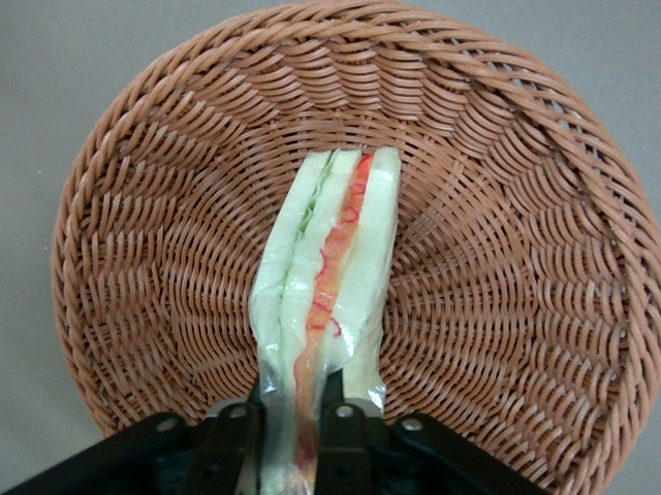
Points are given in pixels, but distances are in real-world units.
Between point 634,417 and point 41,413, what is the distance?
14.82 inches

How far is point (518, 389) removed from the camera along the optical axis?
0.221m

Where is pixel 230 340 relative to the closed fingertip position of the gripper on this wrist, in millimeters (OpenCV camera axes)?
(-51, 2, 84)

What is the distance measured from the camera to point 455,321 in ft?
0.726

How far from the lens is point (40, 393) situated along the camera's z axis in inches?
11.66

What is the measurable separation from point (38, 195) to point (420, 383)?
269 millimetres

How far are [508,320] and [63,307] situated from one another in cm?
24.1

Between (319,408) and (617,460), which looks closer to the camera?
(319,408)

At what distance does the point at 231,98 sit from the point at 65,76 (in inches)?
4.91

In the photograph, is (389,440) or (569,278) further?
(569,278)

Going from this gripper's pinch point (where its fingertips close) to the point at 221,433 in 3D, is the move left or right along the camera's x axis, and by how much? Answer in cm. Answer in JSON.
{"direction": "left", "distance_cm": 1.8}

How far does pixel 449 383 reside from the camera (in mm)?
230

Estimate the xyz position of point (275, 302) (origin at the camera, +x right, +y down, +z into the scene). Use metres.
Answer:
(-0.021, 0.018, 0.147)

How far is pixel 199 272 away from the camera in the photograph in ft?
0.787

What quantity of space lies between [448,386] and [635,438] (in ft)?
0.283

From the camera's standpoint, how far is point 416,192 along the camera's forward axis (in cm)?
20.6

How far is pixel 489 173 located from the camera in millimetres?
201

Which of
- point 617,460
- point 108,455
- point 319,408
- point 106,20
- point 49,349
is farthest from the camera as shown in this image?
point 49,349

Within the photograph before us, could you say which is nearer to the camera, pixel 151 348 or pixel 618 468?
pixel 618 468

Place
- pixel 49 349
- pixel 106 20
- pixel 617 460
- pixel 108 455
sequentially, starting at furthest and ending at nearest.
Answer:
pixel 49 349
pixel 106 20
pixel 617 460
pixel 108 455

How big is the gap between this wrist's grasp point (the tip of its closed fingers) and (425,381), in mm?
97

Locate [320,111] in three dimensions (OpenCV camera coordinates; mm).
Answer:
(-7, -73, 207)

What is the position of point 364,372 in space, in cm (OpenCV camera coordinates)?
(1.1, 4.5, 14.9)

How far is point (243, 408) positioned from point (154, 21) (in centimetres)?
21.6

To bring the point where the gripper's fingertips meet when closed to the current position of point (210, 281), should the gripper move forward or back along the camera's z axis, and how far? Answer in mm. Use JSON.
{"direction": "forward", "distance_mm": 76}

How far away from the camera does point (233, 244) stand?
0.231m

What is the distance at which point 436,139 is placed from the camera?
0.202 meters
